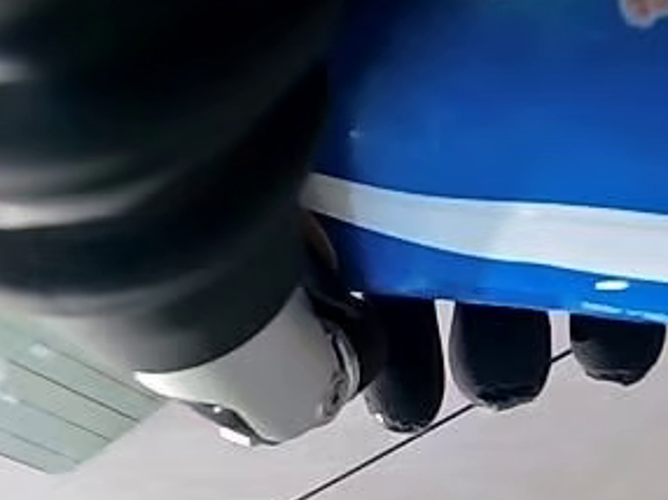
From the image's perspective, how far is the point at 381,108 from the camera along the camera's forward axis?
8.7 centimetres

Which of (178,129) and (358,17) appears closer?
(178,129)

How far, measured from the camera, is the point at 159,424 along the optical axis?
0.717 meters

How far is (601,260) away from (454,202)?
0.018m

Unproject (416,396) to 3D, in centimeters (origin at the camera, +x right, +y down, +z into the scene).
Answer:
(1.6, 2.8, 14.0)

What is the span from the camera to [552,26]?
3.07 inches

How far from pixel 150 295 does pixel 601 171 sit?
4.7 centimetres

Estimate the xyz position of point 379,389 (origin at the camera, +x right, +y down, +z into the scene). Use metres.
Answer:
(0.008, 0.026, 0.135)

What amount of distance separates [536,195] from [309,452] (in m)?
0.680

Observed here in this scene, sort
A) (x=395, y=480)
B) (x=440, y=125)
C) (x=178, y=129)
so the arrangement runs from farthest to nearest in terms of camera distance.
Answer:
(x=395, y=480) → (x=440, y=125) → (x=178, y=129)

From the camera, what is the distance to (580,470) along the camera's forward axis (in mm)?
726

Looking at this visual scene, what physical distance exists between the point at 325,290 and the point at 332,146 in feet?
0.074

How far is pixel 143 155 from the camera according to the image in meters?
0.065

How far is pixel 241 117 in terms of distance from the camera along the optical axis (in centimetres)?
7.0

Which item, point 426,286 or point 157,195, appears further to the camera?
point 426,286

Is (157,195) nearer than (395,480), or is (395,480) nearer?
(157,195)

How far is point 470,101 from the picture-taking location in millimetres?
83

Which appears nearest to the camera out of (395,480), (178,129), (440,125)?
(178,129)

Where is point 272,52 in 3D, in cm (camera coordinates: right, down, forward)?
(-0.5, -1.7, 7.1)

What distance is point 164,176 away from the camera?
2.64 inches

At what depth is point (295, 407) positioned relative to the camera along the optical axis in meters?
0.105

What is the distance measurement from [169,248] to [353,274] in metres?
0.034

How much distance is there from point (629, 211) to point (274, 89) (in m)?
0.038
